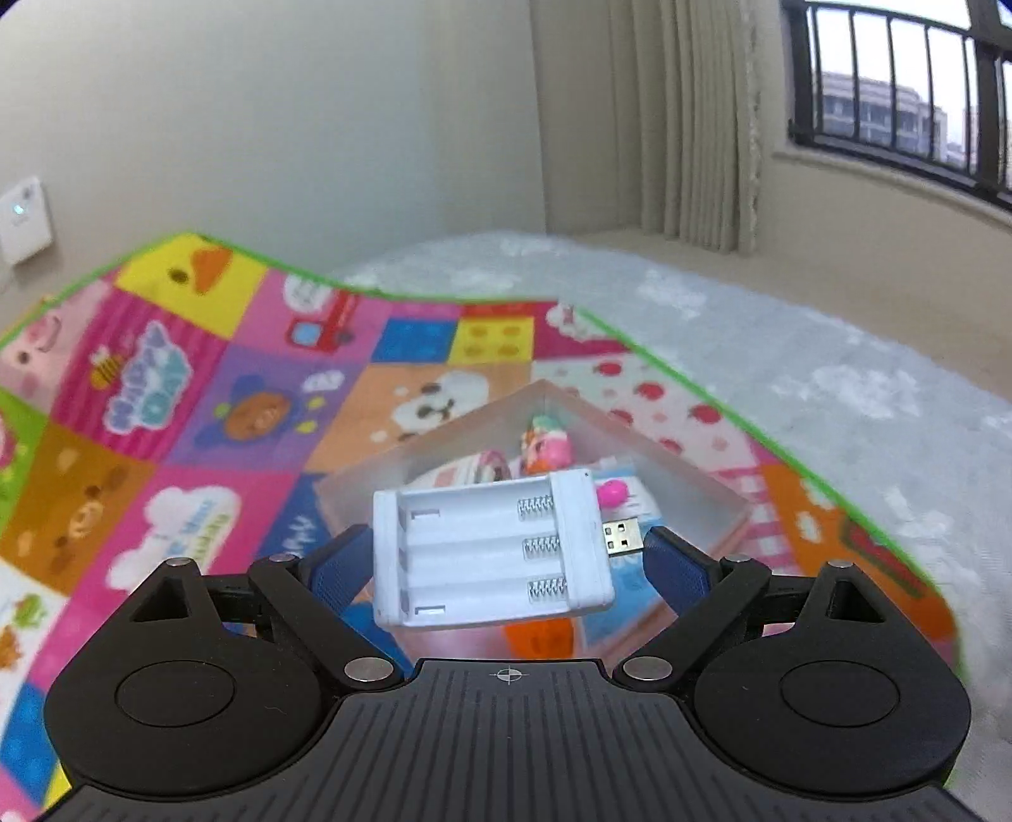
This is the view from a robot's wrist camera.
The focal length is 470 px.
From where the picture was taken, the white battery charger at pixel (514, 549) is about 4.8 inches away.
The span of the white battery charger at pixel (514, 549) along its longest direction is 2.5 inches.
